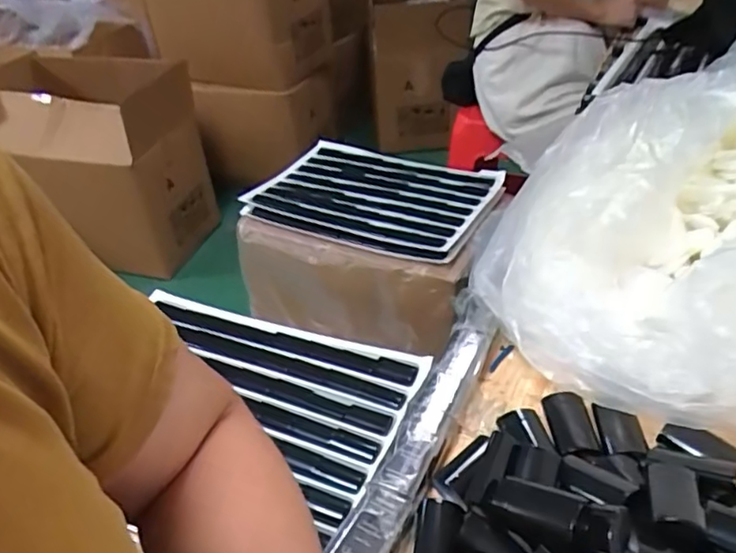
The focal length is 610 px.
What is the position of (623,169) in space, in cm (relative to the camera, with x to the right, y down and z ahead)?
(24.0, -10.1, 57.2)

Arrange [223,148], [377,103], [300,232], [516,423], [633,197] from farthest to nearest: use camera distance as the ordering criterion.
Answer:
[377,103]
[223,148]
[300,232]
[633,197]
[516,423]

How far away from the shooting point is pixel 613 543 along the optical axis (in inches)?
14.72

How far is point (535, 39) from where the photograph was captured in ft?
4.58

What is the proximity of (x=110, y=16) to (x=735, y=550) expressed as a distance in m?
2.68

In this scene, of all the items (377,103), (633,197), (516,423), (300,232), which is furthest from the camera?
(377,103)

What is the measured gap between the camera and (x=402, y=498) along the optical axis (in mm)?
436

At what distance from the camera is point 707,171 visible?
28.20 inches

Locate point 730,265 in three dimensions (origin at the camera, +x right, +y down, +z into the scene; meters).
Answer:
(0.249, -0.008, 0.417)

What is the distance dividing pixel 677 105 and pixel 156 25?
2055 mm

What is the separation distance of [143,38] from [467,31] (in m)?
1.29

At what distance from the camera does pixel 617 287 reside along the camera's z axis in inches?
21.85

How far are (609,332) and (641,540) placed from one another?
15.6 centimetres

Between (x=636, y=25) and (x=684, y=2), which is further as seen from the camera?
(x=684, y=2)

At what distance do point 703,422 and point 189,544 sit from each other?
0.36 meters

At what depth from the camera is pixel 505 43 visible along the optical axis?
4.847 ft

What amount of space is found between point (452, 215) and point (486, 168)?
202 millimetres

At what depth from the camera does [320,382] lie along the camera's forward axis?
2.847 ft

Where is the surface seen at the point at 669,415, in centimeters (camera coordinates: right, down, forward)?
(22.3, 10.3, 45.1)

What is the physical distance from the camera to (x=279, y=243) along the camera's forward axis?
1.34 metres

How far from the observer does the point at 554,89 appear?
1377mm

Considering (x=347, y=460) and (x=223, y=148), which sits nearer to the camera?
(x=347, y=460)
